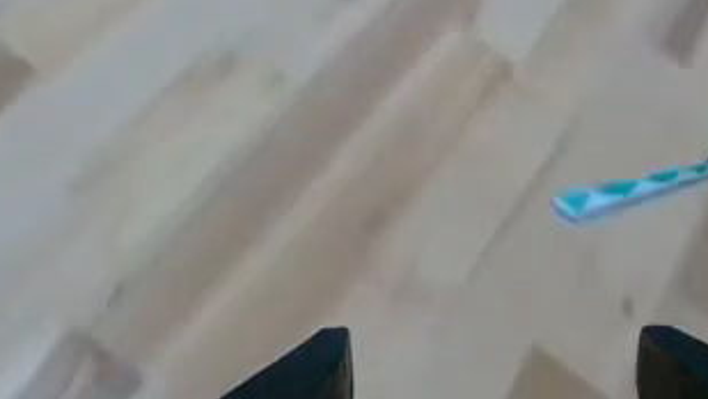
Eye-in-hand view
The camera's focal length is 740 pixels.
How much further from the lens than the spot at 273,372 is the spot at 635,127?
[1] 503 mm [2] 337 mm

2

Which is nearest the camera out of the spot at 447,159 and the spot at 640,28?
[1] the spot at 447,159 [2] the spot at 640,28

1

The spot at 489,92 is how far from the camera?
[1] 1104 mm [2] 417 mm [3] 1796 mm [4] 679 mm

2

